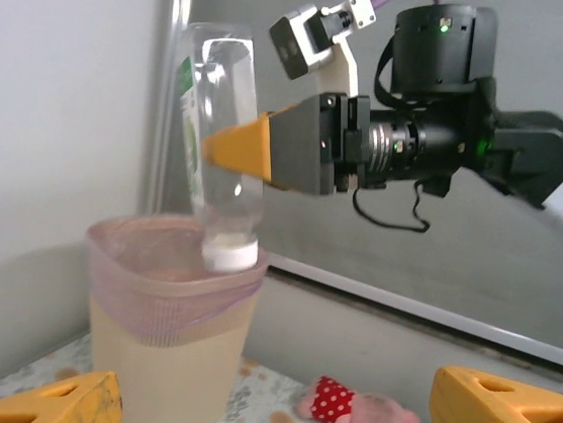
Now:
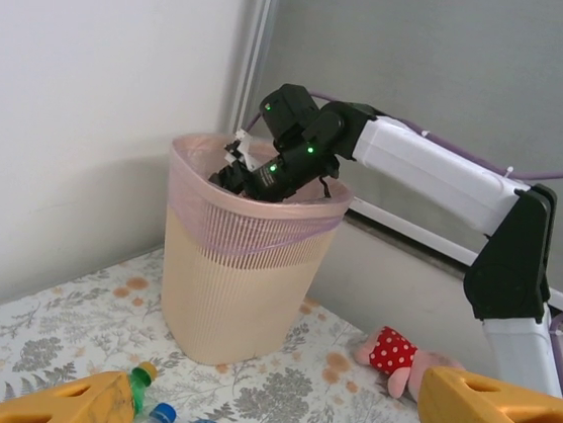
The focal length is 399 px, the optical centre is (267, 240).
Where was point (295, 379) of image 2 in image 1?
out of view
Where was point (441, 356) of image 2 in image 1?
[375, 397]
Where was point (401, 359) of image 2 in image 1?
[340, 407]
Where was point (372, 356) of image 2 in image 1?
[313, 409]
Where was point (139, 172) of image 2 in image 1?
[60, 258]
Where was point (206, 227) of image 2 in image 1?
[129, 311]
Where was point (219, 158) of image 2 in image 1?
[139, 240]
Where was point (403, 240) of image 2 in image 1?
[328, 289]
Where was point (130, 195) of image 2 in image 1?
[52, 283]
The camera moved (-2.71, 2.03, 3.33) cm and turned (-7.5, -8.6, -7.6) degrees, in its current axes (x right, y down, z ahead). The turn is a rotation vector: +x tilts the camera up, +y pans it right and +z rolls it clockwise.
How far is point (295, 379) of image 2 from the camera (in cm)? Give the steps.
Match in image 1: out of view, so can't triangulate
Depth: about 65.0 cm
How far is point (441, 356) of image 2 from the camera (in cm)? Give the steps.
Match in image 1: (375, 397)
Lens distortion: small
Without the rotation = (375, 397) rotated by (7.5, 8.6, 7.6) degrees = (417, 362)
Parallax in x = 417 - 441 = -24 px
Pixels from centre = 417 - 267 = 150 px
Depth = (focal length * move right - pixels from centre * move ahead) / parallax = (399 * (-2.71) - 150 * 3.33) / (-24) = (-1081.29 - 499.5) / (-24) = -1580.79 / (-24) = 65.9 cm
